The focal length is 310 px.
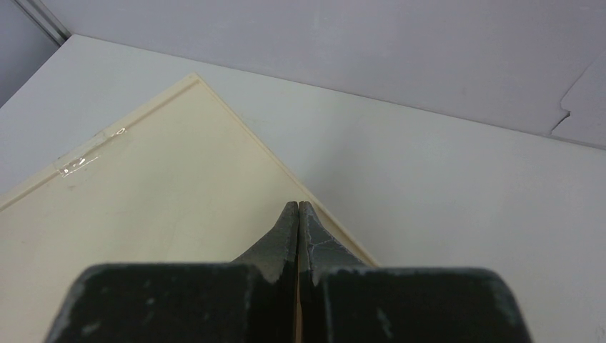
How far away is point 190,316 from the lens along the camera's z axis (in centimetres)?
3.1

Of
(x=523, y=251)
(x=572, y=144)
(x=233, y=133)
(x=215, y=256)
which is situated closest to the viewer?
(x=215, y=256)

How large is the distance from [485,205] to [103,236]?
40.0 cm

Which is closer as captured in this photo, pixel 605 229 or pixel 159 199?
pixel 159 199

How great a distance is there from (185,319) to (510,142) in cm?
49.2

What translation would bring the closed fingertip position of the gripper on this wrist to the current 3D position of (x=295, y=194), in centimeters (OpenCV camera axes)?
(-0.1, -0.5, 0.9)

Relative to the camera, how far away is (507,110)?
404 mm

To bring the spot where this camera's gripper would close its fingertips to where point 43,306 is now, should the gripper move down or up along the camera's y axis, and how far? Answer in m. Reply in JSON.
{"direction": "down", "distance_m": 0.047}

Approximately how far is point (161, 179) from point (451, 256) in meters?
0.330

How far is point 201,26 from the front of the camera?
47.9cm

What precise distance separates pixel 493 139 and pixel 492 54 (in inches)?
4.93

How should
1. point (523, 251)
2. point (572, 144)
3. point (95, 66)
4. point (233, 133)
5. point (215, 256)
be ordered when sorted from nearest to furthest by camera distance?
1. point (215, 256)
2. point (233, 133)
3. point (523, 251)
4. point (572, 144)
5. point (95, 66)

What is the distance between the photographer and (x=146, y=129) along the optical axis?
0.189 metres

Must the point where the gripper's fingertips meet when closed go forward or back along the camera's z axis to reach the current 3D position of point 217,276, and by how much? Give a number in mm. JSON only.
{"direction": "back", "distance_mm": 116}

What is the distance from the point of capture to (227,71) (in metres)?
0.536

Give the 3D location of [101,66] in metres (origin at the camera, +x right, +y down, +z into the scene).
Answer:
(-0.376, -0.200, 0.577)

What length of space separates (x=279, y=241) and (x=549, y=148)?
1.530ft

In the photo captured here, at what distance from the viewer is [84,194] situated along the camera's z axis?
17.1 centimetres

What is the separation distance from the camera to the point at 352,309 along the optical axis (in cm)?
3.1

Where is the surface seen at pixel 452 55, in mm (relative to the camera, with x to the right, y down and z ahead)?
(182, -141, 368)

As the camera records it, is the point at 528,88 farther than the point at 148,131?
Yes

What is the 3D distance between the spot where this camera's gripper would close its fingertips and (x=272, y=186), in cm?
2.1

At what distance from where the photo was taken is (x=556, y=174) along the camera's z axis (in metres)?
0.392

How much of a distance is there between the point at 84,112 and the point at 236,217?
519mm

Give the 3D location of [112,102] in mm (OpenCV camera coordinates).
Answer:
(-327, -122, 531)

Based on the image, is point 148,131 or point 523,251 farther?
point 523,251

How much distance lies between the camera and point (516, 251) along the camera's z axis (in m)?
0.354
